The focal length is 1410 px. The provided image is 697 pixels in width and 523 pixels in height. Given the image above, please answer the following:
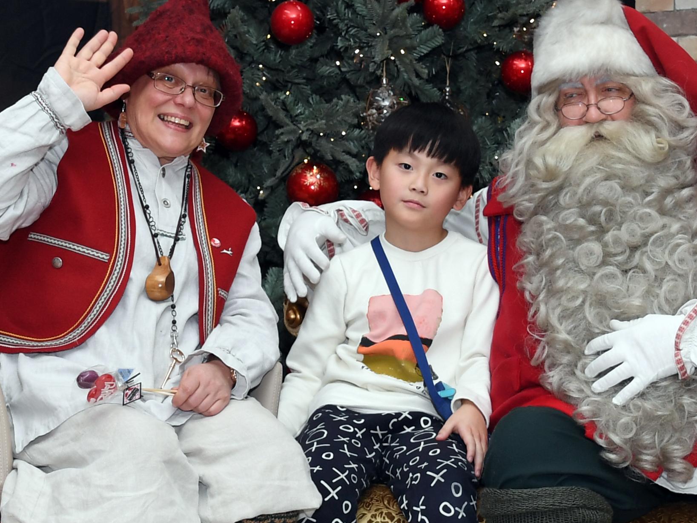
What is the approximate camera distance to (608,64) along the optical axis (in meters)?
2.98

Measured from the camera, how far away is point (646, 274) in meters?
2.80

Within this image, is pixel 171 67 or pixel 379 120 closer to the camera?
pixel 171 67

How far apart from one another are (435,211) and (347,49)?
37.2 inches

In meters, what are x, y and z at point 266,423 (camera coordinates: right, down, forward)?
(-0.16, 0.32, 2.76)

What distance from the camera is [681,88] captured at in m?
2.97

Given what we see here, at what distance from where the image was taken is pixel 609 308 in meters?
2.79

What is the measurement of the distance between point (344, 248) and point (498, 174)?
15.2 inches

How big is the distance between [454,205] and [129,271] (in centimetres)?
76

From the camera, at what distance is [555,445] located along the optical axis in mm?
2638

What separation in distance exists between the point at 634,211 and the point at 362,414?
0.70 m

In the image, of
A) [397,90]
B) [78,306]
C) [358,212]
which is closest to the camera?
[78,306]

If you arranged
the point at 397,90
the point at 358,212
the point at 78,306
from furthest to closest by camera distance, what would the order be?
the point at 397,90 > the point at 358,212 > the point at 78,306

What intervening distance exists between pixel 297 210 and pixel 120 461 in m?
0.98

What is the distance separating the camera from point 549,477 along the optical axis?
2.60 metres

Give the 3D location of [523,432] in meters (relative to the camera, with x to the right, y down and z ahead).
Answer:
(0.33, 0.32, 2.66)

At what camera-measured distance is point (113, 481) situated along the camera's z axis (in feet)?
8.15

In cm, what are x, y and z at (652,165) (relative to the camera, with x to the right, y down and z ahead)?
(63, -20, 290)

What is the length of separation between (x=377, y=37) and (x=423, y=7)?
220 millimetres

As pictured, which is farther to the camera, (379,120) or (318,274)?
(379,120)

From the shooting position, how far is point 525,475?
260 cm

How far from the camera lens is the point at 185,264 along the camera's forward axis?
2.91 m
